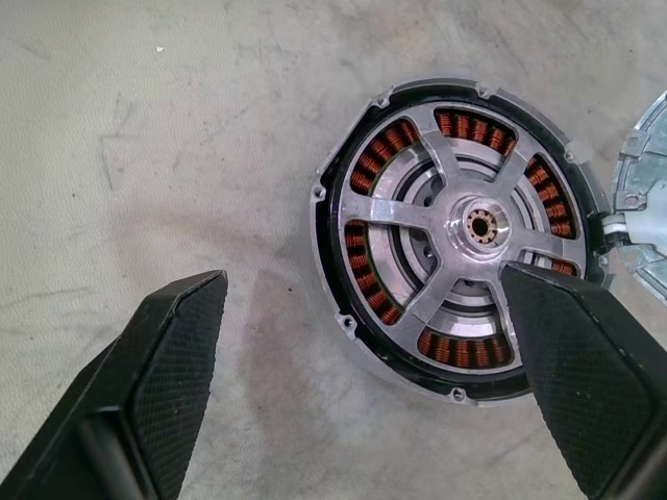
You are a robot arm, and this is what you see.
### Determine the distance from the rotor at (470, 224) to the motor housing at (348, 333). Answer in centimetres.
roughly 5.1 cm

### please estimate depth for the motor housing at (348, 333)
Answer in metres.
roughly 0.114 m

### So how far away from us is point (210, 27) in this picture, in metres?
roughly 0.143 m

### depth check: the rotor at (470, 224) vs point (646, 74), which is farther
point (646, 74)

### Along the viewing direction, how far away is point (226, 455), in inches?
roughly 4.4 in

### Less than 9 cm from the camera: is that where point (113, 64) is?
nope

